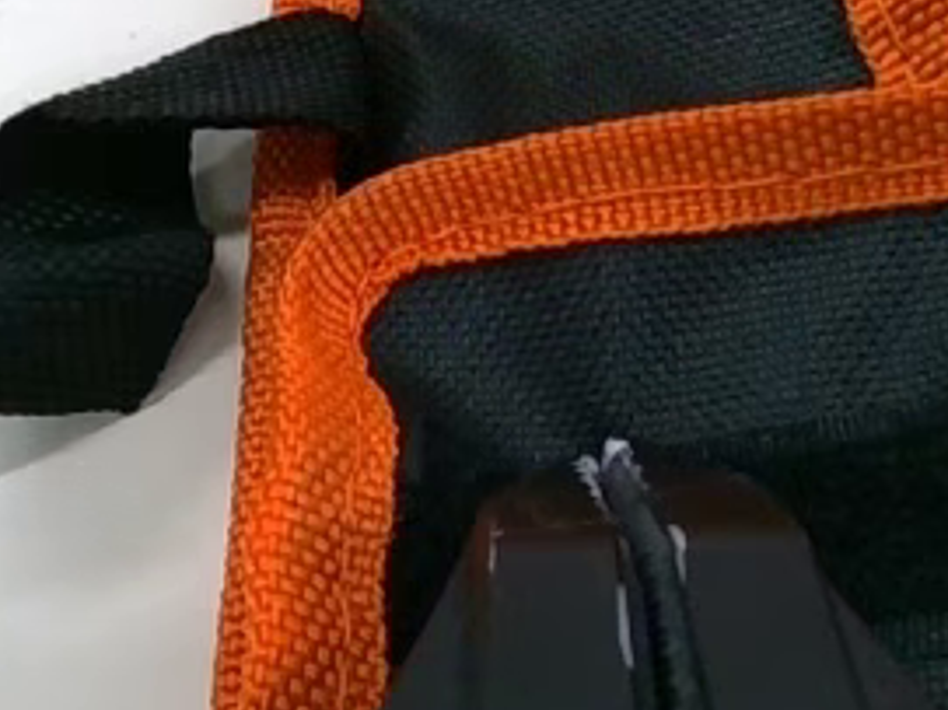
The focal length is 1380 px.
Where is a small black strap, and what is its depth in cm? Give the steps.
Pixel: (61, 274)
Opposite edges: (10, 119), (205, 279)
Size in pixels = sqrt((205 - 10)^2 + (279 - 119)^2) = 252 px
Physical size ≈ 2.1 cm
Distance = focal length * physical size / size in pixels = 1380 * 2.1 / 252 = 11.5 cm
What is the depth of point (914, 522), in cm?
9.6
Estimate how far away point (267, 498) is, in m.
0.106
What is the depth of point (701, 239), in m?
0.109
